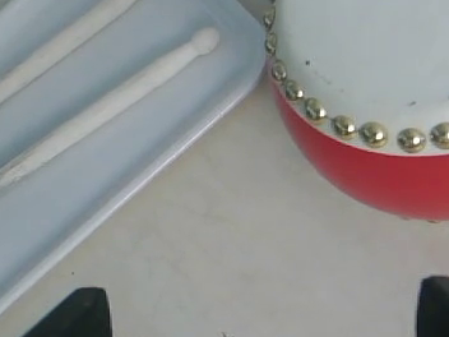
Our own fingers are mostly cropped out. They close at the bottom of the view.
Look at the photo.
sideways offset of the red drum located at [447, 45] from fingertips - Right by 64 mm.
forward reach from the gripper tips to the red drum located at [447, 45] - 106 mm.
